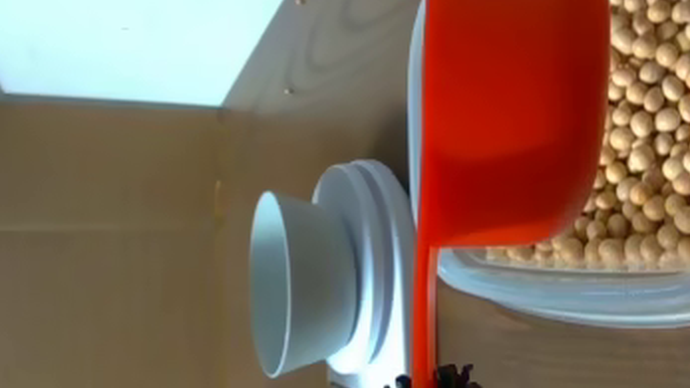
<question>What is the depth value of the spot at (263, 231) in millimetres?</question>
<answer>470 mm</answer>
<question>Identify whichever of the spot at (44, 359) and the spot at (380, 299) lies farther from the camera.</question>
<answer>the spot at (44, 359)</answer>
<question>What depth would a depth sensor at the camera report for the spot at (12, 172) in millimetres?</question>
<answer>1116 mm</answer>
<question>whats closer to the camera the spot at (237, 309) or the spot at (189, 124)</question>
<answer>the spot at (237, 309)</answer>
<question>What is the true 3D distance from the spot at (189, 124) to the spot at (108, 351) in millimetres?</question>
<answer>417 mm</answer>
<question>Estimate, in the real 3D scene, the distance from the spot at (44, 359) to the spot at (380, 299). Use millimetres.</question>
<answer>900 mm</answer>
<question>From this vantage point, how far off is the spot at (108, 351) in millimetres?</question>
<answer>1127 mm</answer>
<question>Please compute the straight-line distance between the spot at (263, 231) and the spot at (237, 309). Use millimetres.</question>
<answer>586 mm</answer>
